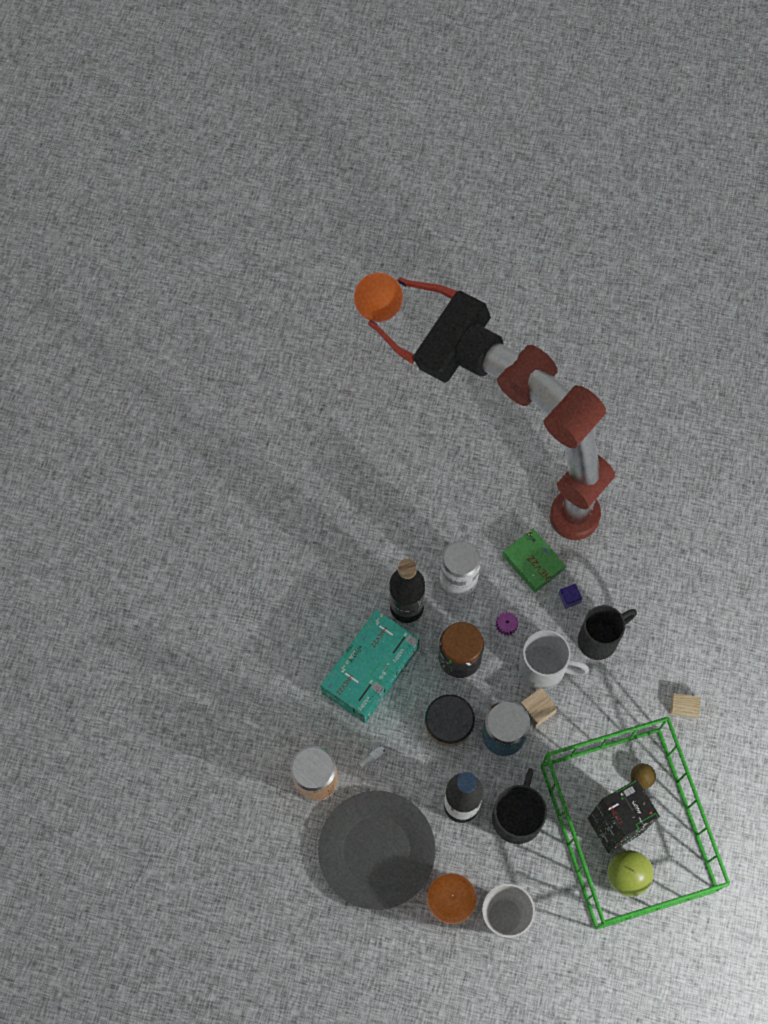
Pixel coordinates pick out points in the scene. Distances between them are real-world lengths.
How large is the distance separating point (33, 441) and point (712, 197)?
137.5 centimetres

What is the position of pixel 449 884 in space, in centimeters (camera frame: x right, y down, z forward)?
(10.6, 60.1, 249.6)

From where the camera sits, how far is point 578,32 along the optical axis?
3.13 metres

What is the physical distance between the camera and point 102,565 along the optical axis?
2.76 m

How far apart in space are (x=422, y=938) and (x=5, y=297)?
4.640ft

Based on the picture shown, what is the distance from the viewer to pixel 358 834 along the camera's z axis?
8.500 ft

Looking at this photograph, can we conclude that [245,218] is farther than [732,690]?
Yes

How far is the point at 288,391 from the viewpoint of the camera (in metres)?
2.87

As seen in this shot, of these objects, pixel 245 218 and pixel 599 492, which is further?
pixel 245 218

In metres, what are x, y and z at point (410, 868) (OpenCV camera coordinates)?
(0.044, 0.591, 2.568)

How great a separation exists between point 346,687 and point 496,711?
0.849 ft

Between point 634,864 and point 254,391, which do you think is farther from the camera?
point 254,391

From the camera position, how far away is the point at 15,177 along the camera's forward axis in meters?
3.03

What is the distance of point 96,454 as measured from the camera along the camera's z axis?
283.1 centimetres

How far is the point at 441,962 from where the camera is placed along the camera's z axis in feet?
8.28

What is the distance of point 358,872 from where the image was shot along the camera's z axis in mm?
2570

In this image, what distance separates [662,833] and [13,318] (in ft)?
4.96
